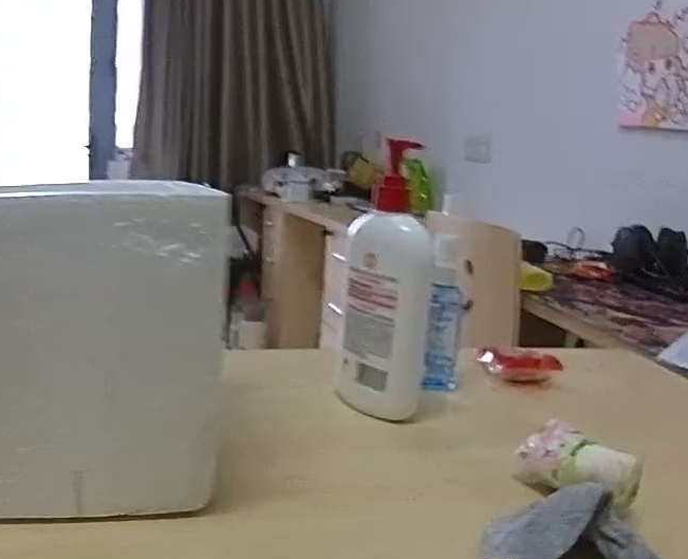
From the camera, how far is the spot at pixel (667, 50) in m? Just the number. 1.40
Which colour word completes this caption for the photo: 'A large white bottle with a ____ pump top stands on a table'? Red
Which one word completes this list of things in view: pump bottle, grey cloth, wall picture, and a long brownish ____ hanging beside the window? Curtain
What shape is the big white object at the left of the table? A rectangular block
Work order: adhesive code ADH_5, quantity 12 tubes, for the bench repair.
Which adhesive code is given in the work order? ADH_5
quick q: the point at (566, 535) farther from cam than the spot at pixel (465, 162)? no
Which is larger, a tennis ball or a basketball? A basketball is larger than a tennis ball.
